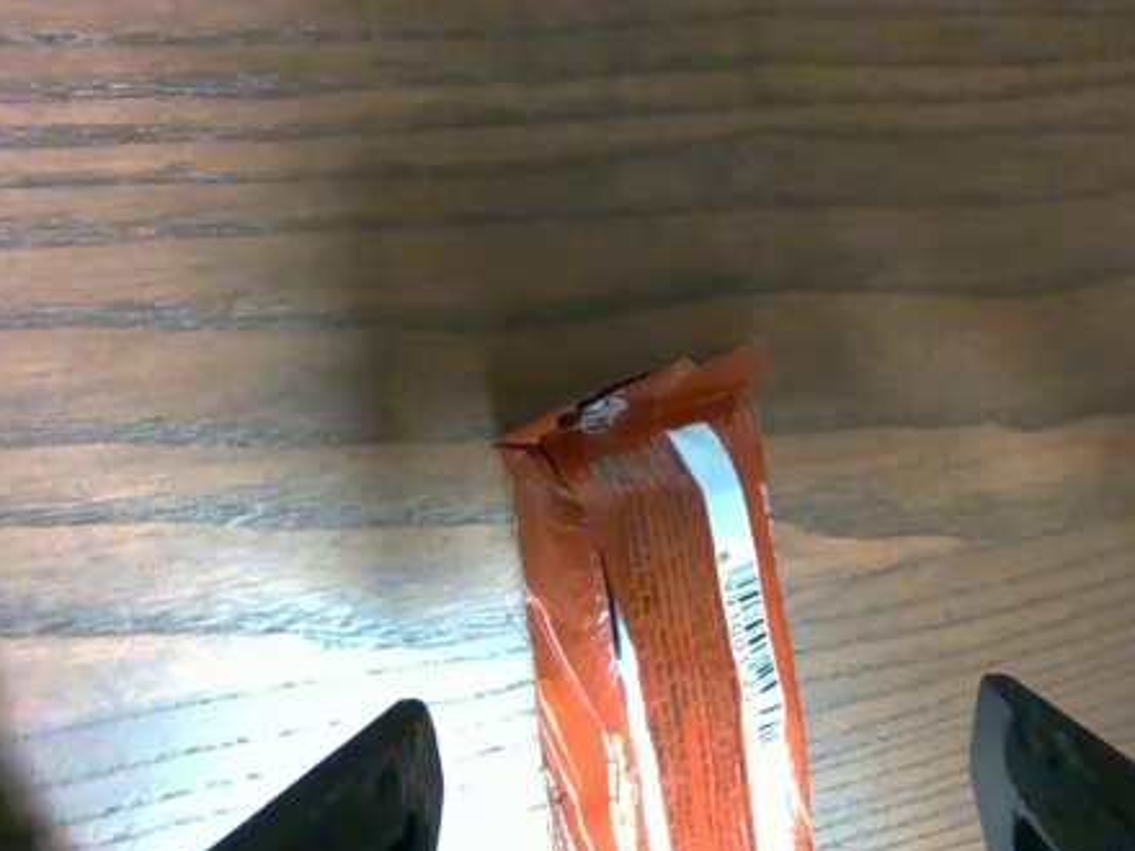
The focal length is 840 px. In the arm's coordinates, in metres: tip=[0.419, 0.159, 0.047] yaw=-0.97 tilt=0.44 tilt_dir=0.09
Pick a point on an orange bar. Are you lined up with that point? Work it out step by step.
Orange bar: at (643, 697)
Where the gripper would land: (641, 690)
Error right in the picture ≈ 0.000 m
Error up in the picture ≈ -0.001 m
Picture right, in the arm's axes = (cos(yaw), sin(yaw)) = (cos(-0.97), sin(-0.97)) = (0.565, -0.825)
Picture up, in the arm's axes = (-sin(yaw), cos(yaw)) = (0.825, 0.565)
Move = error right × picture right + error up × picture up = 0.000 × (0.565, -0.825) + (-0.001) × (0.825, 0.565) = (-0.001, -0.001) m
Target = tip + move = (0.419, 0.159) + (-0.001, -0.001) = (0.418, 0.158) m
Distance to move = √((-0.001)² + (-0.001)²) = 0.001 m
Lined up (within 0.02 m)? 0.001 < 0.02, so yes
